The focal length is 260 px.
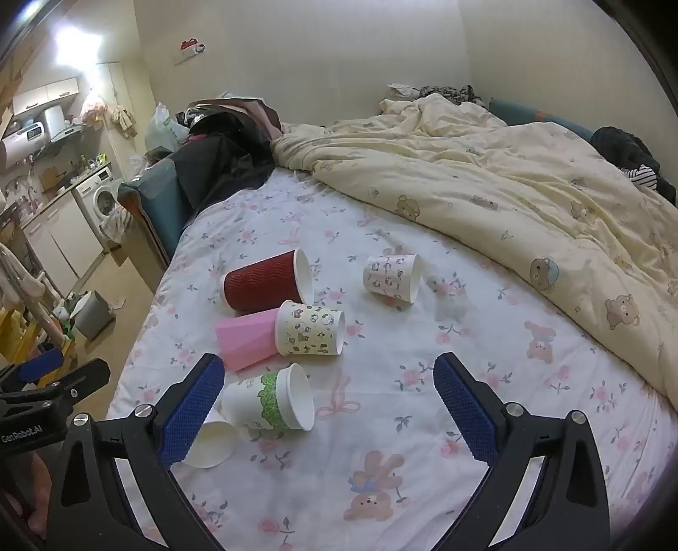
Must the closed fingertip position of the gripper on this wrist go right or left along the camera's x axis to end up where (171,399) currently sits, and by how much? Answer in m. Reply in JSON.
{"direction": "left", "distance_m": 0.053}

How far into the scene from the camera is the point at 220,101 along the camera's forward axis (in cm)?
102.1

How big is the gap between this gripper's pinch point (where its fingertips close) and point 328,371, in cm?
18.5

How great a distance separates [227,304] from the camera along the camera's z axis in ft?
1.279

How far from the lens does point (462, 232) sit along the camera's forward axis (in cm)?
39.7

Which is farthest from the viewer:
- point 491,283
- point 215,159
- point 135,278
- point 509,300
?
point 135,278

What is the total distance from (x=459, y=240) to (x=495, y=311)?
16.0cm

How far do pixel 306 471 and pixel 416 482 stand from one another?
0.109 m

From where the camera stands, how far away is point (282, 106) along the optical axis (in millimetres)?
1256

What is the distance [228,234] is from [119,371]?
0.992 meters

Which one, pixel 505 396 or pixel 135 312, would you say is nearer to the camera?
pixel 505 396

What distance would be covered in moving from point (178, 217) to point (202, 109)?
836mm

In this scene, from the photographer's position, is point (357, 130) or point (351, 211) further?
point (357, 130)

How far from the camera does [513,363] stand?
245 millimetres

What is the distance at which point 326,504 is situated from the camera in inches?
7.10

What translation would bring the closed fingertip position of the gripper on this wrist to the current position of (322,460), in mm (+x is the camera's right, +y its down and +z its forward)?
(-7, 143, 91)

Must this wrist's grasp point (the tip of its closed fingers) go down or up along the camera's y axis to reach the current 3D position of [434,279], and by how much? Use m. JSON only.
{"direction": "up", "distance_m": 0.040}

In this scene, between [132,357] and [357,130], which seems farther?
[357,130]

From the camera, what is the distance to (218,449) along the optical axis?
0.762 ft

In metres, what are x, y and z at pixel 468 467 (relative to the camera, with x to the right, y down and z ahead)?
(0.138, 0.181, 0.180)

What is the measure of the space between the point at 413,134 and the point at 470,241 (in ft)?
2.252

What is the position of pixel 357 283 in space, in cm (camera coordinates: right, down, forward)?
(4.5, 0.2, 41.2)

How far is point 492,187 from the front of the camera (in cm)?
43.8

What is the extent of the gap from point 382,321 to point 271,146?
922mm

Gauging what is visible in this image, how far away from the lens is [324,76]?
1160mm

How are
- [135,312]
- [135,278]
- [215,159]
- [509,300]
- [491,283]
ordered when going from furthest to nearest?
[135,278] > [135,312] > [215,159] > [491,283] > [509,300]

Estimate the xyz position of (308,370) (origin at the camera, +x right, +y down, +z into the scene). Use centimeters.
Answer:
(-2.5, 10.8, 30.6)
